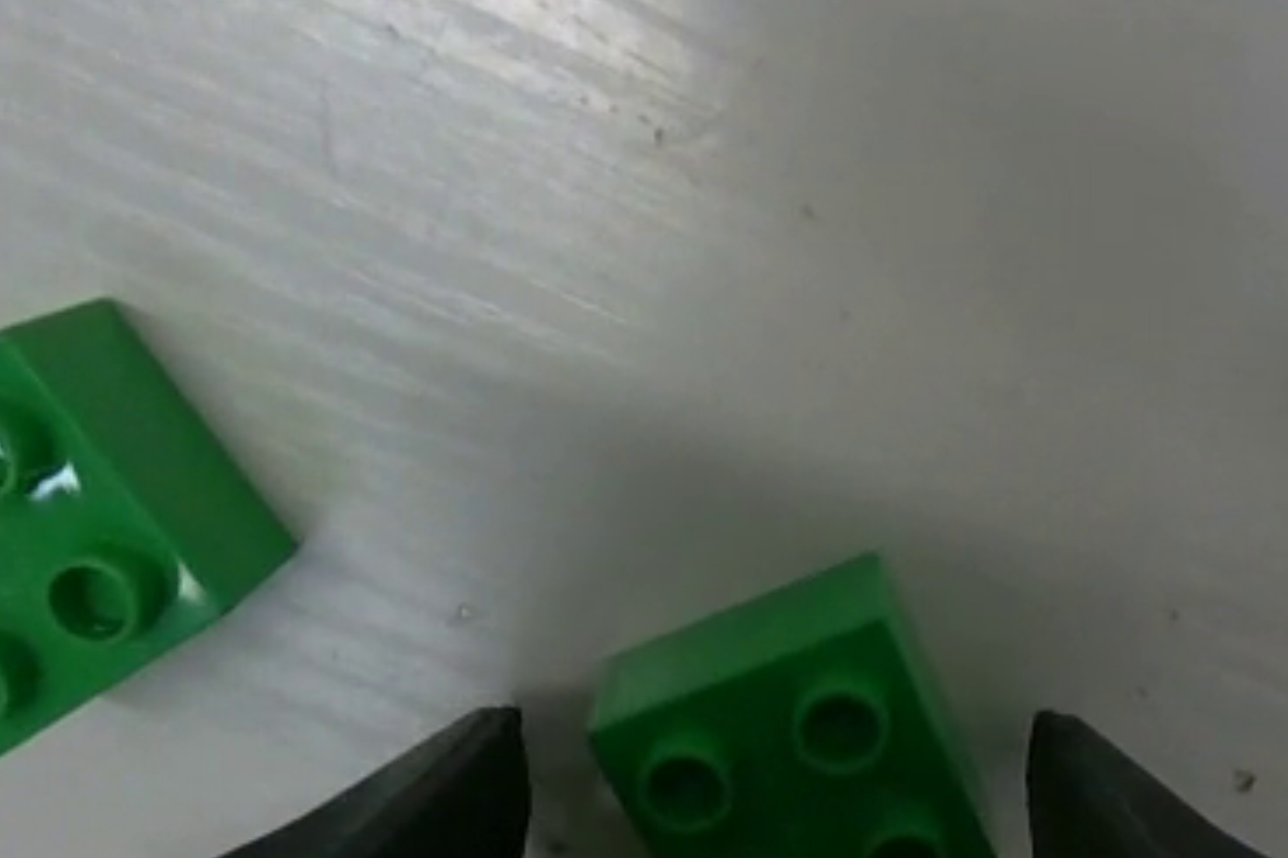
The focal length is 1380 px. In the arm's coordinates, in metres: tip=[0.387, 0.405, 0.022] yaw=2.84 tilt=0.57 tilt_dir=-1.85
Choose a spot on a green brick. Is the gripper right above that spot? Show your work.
Green brick: at (796, 761)
Where the gripper would land: (771, 744)
Error right in the picture ~ 0.003 m
Error up in the picture ~ 0.007 m
Picture right, in the arm's axes = (cos(yaw), sin(yaw)) = (cos(2.84), sin(2.84)) = (-0.955, 0.297)
Picture up, in the arm's axes = (-sin(yaw), cos(yaw)) = (-0.297, -0.955)
Move = error right * picture right + error up * picture up = 0.003 * (-0.955, 0.297) + 0.007 * (-0.297, -0.955) = (-0.005, -0.006) m
Target = tip + move = (0.387, 0.405) + (-0.005, -0.006) = (0.382, 0.399) m
Distance to move = sqrt((-0.005)**2 + (-0.006)**2) = 0.008 m
Lined up (within 0.02 m)? 0.008 < 0.02, so yes
